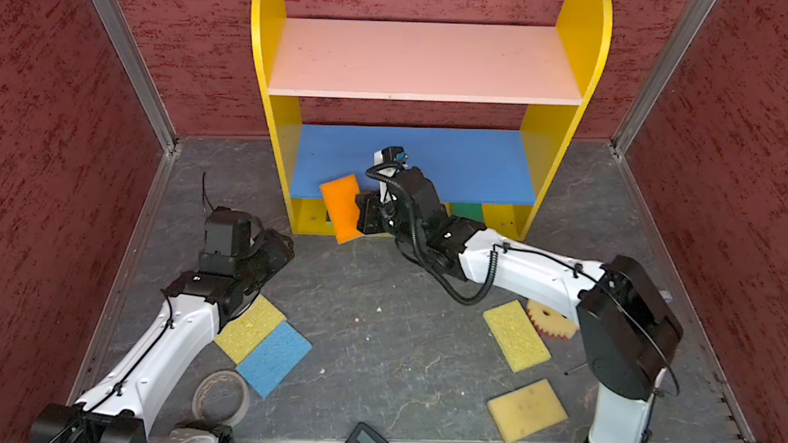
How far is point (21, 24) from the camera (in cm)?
75.2
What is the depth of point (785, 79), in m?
0.785
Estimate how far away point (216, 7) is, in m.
0.980
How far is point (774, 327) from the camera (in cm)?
79.7
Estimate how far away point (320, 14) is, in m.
0.987
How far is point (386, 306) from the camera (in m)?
0.945
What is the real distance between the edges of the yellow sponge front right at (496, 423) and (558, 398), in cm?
11.7
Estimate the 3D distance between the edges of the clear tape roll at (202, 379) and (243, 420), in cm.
10.4
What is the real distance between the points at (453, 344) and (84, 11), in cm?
96.2
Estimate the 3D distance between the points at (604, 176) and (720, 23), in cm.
40.6
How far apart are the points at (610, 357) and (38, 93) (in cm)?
92.3
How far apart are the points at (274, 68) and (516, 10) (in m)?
0.534
